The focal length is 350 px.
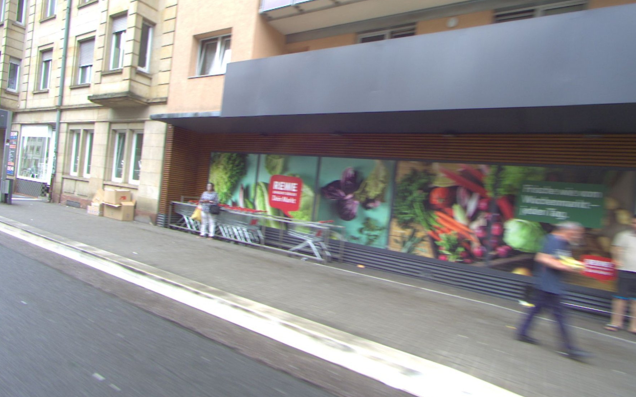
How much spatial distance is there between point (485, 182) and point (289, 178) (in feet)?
16.8

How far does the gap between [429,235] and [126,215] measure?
982 centimetres

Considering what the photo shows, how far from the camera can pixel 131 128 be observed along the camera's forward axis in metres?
12.8

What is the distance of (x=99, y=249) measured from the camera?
736cm

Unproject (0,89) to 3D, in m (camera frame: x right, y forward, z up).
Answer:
(-15.45, 17.70, 5.12)

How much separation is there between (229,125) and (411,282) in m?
6.25

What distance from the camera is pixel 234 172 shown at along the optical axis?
445 inches

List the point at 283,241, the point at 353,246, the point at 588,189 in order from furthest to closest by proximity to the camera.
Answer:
the point at 283,241
the point at 353,246
the point at 588,189

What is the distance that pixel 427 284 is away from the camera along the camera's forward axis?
758 centimetres

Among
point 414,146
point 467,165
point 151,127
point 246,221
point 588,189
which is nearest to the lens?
point 588,189

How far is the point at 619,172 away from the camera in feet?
20.0

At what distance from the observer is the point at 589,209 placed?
6300 millimetres

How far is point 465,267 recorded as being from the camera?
7.33 meters

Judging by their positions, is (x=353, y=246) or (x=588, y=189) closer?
(x=588, y=189)

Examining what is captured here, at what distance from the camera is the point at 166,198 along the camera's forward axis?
11.4 metres

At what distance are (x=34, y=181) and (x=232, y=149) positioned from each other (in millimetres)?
12067

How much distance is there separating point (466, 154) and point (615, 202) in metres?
2.66

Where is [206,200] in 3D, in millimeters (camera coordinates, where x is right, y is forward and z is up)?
(-3119, 9933, -68)

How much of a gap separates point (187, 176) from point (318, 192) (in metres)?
5.01

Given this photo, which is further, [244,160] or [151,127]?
[151,127]

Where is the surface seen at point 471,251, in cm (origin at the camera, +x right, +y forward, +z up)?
(321, 729, -107)

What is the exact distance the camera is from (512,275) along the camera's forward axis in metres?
6.83
